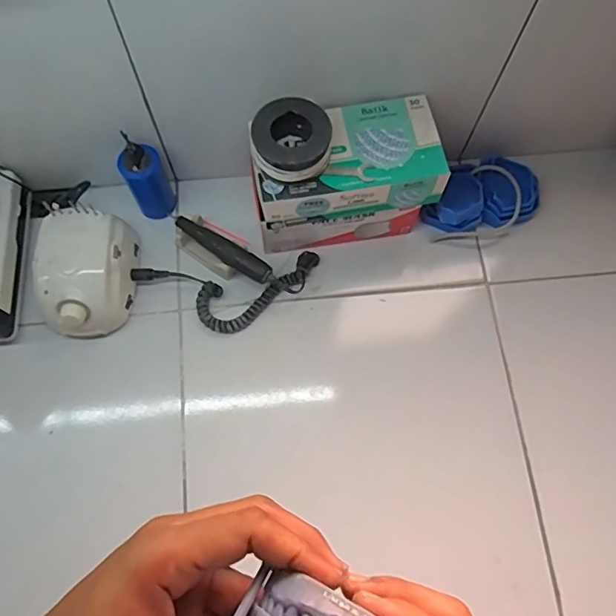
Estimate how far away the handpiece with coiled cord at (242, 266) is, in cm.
68.2
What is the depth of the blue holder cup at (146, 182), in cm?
67.6
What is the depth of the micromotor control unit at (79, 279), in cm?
65.2
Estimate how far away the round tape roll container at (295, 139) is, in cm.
57.6
